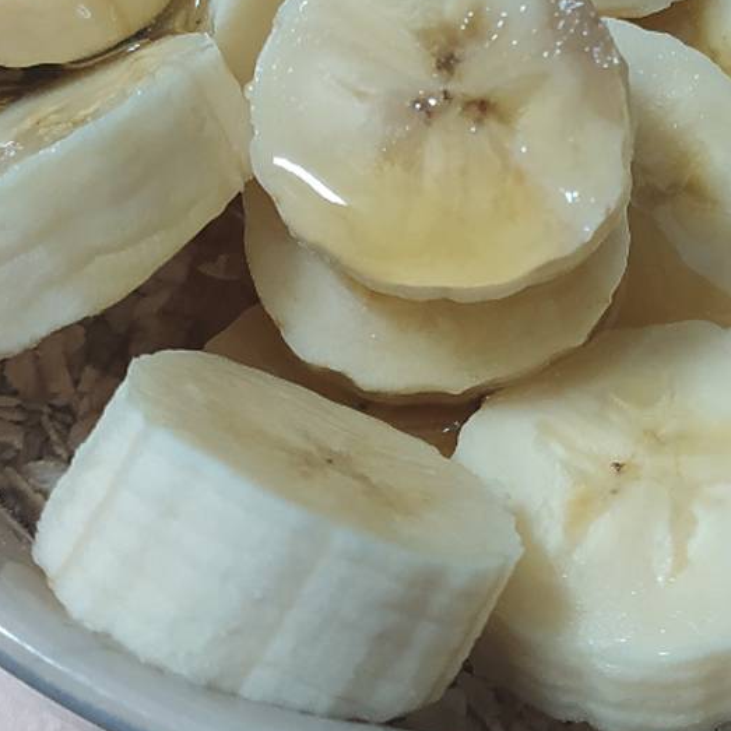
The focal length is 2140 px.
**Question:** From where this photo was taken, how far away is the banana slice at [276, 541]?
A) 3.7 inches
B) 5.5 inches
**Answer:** B

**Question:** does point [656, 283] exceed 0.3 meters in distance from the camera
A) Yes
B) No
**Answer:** B

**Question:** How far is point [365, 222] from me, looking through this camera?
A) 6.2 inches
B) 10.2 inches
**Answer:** A

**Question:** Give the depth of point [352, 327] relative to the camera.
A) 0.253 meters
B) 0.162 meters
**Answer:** B

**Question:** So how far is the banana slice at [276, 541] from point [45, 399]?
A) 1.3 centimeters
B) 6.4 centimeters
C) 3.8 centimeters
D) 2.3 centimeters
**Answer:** C

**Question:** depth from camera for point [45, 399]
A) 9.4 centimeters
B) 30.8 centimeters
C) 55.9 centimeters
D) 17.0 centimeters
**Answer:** D

